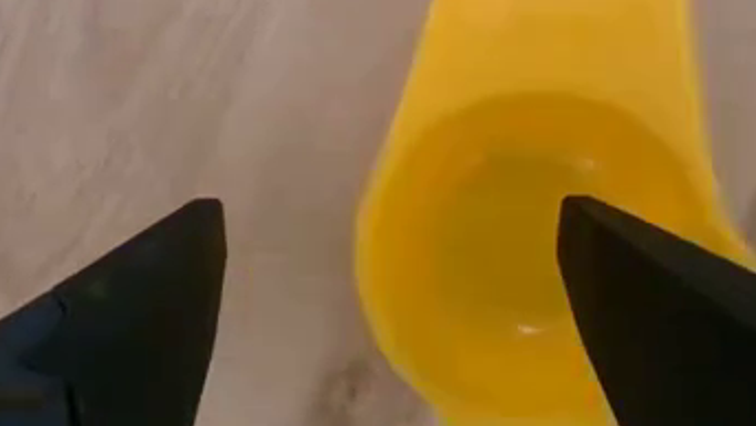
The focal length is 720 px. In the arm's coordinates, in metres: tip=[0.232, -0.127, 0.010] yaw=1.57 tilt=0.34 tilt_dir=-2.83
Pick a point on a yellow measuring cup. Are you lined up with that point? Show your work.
Yellow measuring cup: at (534, 274)
Where the gripper would land: (398, 217)
Offset right in the picture ≈ 0.025 m
Offset up in the picture ≈ -0.011 m
Picture right, in the arm's axes = (cos(yaw), sin(yaw)) = (cos(1.57), sin(1.57)) = (0.001, 1.000)
Picture up, in the arm's axes = (-sin(yaw), cos(yaw)) = (-1.000, 0.001)
Move = offset right × picture right + offset up × picture up = 0.025 × (0.001, 1.000) + (-0.011) × (-1.000, 0.001) = (0.011, 0.025) m
Target = tip + move = (0.232, -0.127) + (0.011, 0.025) = (0.243, -0.102) m
Distance to move = √(0.011² + 0.025²) = 0.027 m
Lined up (within 0.02 m)? 0.027 ≥ 0.02, so no
